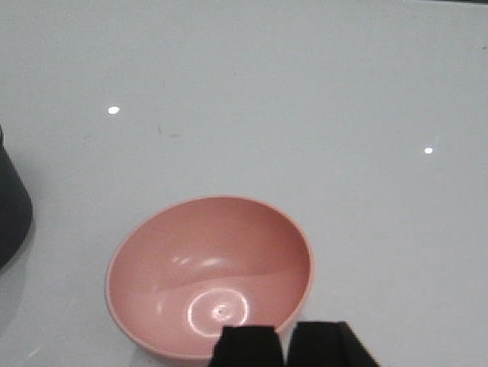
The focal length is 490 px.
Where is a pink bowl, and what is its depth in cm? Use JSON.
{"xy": [213, 263], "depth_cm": 37.3}
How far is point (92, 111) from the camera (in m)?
0.56
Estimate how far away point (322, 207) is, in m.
0.44
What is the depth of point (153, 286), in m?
0.35
